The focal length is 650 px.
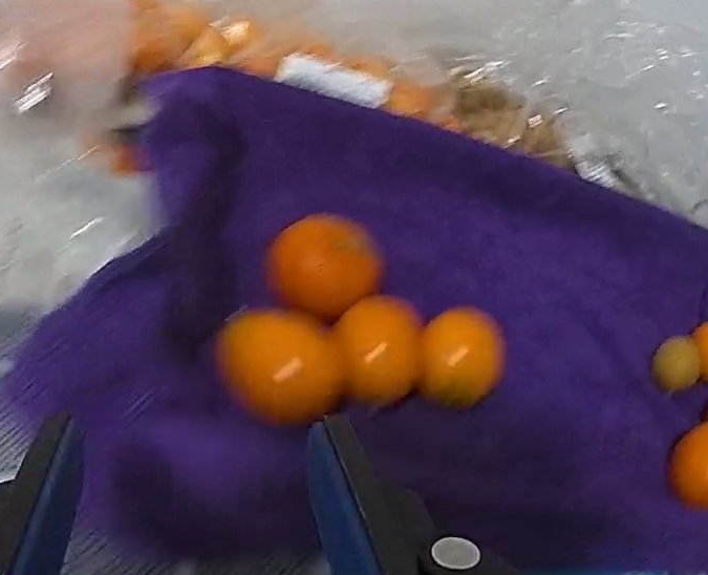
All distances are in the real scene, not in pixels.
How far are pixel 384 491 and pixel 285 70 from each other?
27.3 centimetres

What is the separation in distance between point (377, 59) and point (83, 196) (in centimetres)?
19.0

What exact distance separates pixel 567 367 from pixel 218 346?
0.159m

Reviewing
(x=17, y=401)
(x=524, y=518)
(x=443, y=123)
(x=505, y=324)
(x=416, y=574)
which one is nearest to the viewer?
(x=416, y=574)

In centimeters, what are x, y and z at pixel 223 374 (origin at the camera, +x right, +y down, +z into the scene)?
(-4.0, 2.7, 19.8)

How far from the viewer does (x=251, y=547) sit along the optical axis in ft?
0.553

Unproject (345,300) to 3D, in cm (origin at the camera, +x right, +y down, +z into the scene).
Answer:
(-0.3, 0.5, 22.8)

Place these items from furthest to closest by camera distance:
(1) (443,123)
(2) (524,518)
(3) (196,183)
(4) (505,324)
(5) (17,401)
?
(1) (443,123), (4) (505,324), (3) (196,183), (2) (524,518), (5) (17,401)

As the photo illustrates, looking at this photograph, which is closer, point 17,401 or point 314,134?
point 17,401

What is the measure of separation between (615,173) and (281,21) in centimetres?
22.3

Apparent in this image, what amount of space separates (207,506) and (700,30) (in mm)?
526

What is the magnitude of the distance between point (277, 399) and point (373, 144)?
0.162m

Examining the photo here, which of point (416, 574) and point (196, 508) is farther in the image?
point (196, 508)

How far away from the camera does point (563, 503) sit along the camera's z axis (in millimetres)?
185

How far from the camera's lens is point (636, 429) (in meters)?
0.266

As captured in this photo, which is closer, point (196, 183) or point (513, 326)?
point (196, 183)

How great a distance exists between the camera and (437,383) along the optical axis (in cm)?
22.4

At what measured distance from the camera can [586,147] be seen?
1.227ft

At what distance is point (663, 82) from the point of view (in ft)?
1.329

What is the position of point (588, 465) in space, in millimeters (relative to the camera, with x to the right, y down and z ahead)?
(98, 70, 242)

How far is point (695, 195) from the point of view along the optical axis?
45.6 cm

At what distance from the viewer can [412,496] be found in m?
0.095

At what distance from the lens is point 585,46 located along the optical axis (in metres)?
0.392
